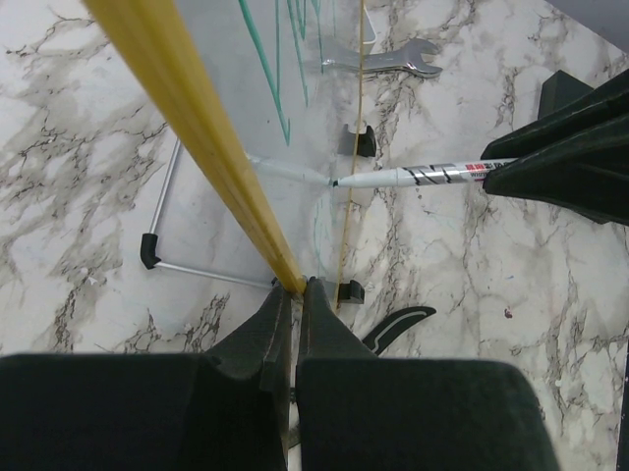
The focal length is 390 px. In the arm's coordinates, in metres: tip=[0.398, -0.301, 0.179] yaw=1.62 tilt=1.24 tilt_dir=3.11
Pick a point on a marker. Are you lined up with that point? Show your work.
Marker: pixel (442, 174)
Going straight down, the gripper lands at: (258, 336)
Error right in the image ≈ 0.067 m
Error up in the image ≈ 0.060 m
Image right, in the arm's axes = (cos(yaw), sin(yaw)) = (cos(1.62), sin(1.62)) = (-0.049, 0.999)
Image up, in the arm's axes = (-sin(yaw), cos(yaw)) = (-0.999, -0.049)
Move = error right × image right + error up × image up = 0.067 × (-0.049, 0.999) + 0.060 × (-0.999, -0.049) = (-0.063, 0.064) m
Target = tip + move = (0.398, -0.301) + (-0.063, 0.064) = (0.335, -0.237) m
Length of the move = √((-0.063)² + 0.064²) = 0.090 m
Lined up (within 0.02 m)? 0.090 ≥ 0.02, so no
